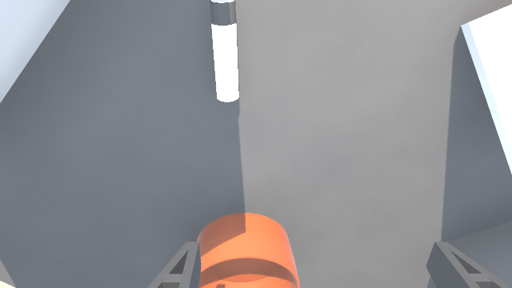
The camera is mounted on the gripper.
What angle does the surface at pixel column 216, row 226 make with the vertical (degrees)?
5
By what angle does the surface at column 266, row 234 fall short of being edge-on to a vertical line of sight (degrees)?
4
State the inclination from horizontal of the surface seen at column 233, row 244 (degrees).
87
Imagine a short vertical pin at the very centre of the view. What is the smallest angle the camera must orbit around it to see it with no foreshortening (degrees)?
56
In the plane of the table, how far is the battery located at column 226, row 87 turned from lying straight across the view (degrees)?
90
